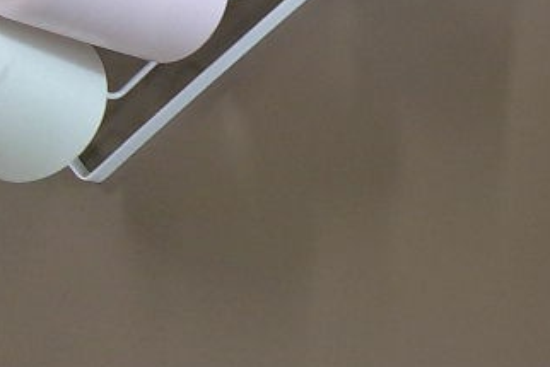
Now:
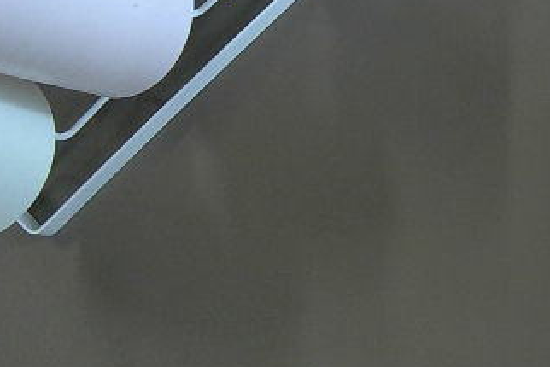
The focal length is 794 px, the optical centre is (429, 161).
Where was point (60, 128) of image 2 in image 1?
[112, 88]
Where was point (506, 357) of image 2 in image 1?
[493, 310]
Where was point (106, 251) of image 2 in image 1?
[148, 200]
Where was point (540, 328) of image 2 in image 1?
[525, 286]
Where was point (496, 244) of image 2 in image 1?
[490, 210]
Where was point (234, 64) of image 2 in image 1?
[267, 39]
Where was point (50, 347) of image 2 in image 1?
[96, 281]
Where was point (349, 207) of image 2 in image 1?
[361, 171]
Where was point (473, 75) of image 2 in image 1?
[478, 58]
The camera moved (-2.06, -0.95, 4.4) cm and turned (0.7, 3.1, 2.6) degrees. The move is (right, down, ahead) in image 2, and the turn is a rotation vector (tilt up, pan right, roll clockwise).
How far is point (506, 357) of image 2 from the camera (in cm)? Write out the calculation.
In image 1: (493, 310)
Lens distortion: small
Without the rotation = (493, 310) rotated by (-0.7, -3.1, -2.6) degrees = (457, 317)
Parallax in x = 457 - 506 = -49 px
Pixels from centre = 457 - 429 = 28 px
Depth = (focal length * move right - pixels from centre * move ahead) / parallax = (794 * (-2.06) - 28 * 4.4) / (-49) = (-1635.64 - 123.2) / (-49) = -1758.84 / (-49) = 35.9 cm
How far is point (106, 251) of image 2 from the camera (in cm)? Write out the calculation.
In image 1: (148, 200)
Lens distortion: small
Without the rotation = (148, 200) rotated by (-0.7, -3.1, -2.6) degrees = (101, 225)
Parallax in y = 225 - 251 = -26 px
Pixels from centre = 225 - 161 = 64 px
Depth = (focal length * move down - pixels from centre * move ahead) / parallax = (794 * (-0.95) - 64 * 4.4) / (-26) = (-754.3 - 281.6) / (-26) = -1035.9 / (-26) = 39.8 cm
